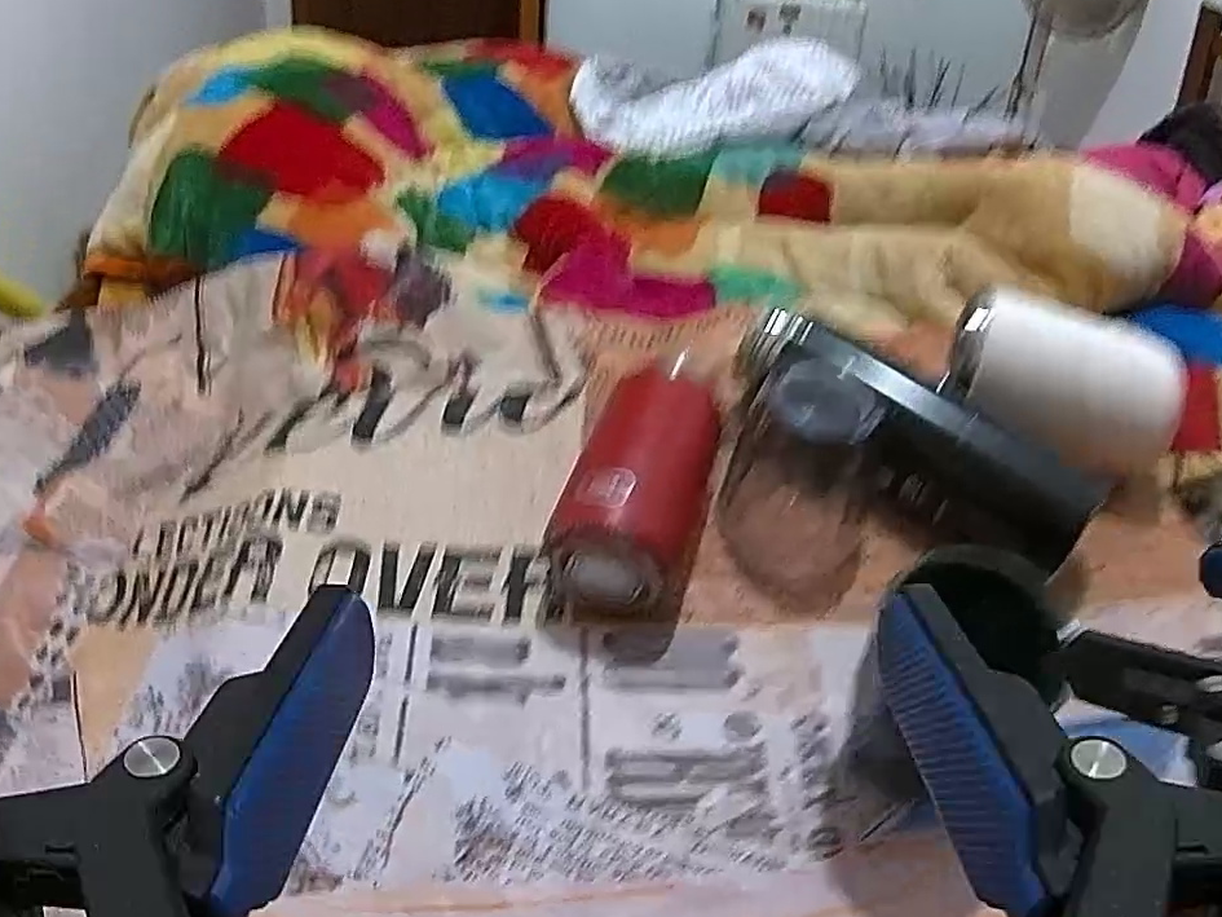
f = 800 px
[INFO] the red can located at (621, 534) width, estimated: 6 centimetres
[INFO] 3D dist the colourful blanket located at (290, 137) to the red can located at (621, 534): 63 centimetres
